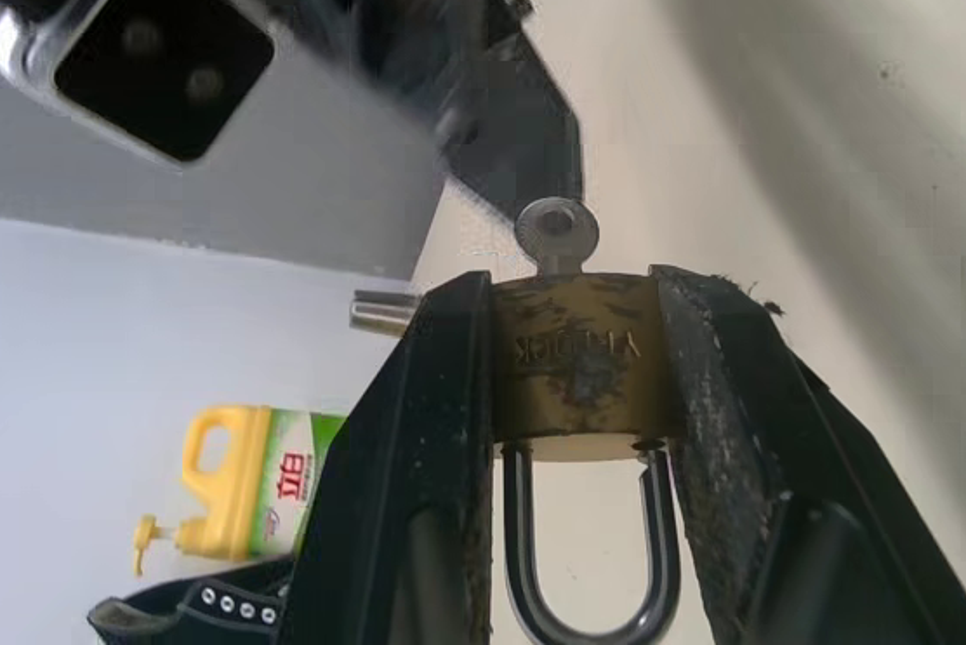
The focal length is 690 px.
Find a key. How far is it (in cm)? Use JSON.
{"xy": [555, 235], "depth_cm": 10.6}
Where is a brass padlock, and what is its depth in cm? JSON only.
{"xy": [572, 376], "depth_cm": 8.4}
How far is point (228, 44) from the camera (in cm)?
16.3
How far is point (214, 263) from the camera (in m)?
0.909
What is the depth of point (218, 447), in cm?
69.9
